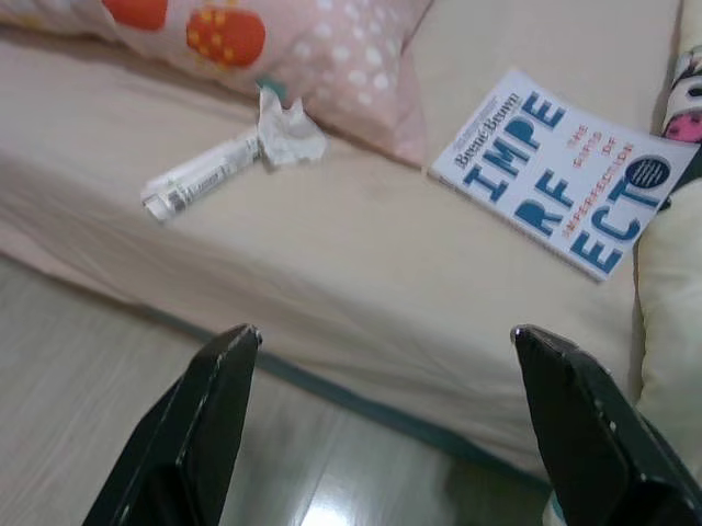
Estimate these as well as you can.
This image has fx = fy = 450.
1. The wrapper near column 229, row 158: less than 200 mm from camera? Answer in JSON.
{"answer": false}
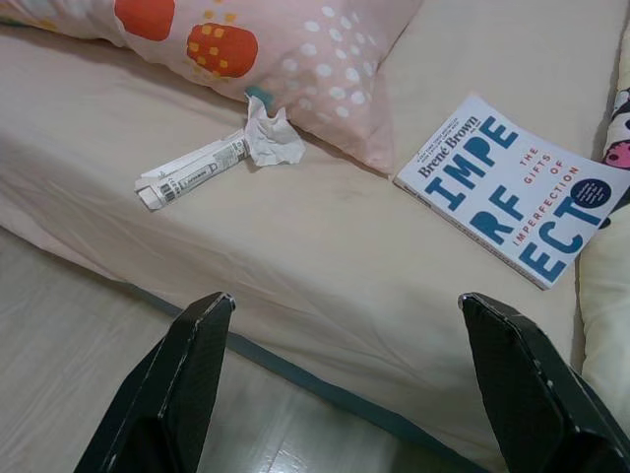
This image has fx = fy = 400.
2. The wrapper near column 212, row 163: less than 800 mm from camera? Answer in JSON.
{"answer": true}
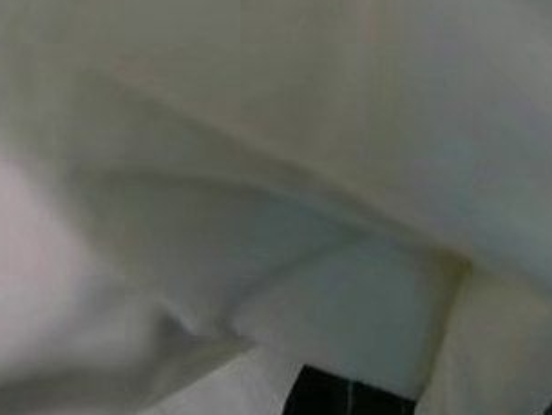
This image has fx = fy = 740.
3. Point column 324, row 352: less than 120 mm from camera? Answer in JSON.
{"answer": true}
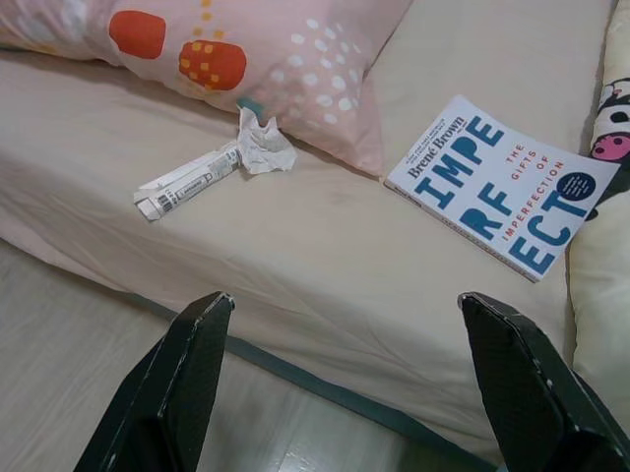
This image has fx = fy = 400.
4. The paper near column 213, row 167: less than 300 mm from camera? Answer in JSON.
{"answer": false}
